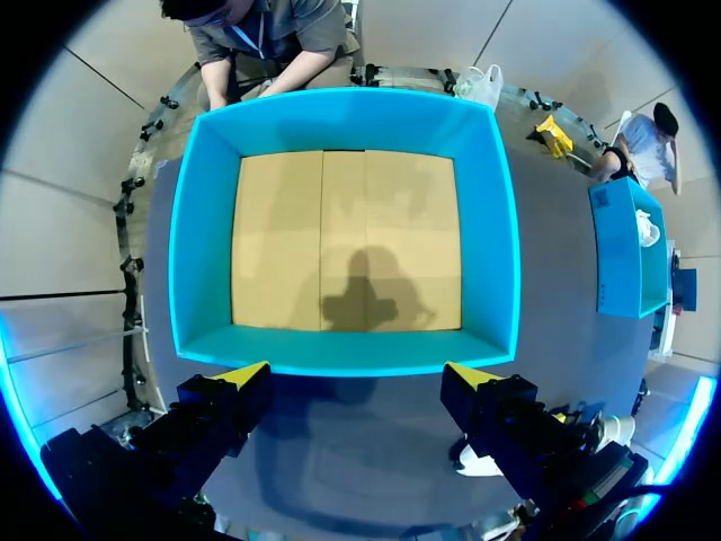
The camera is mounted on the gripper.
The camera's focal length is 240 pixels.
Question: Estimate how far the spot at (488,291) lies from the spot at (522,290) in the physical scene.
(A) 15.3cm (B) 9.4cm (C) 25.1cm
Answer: A

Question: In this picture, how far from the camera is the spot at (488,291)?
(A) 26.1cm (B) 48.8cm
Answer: A

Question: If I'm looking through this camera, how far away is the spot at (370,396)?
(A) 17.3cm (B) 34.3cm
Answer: B

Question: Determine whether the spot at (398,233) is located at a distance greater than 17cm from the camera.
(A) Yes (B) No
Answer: A

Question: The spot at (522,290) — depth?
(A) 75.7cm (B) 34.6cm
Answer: B

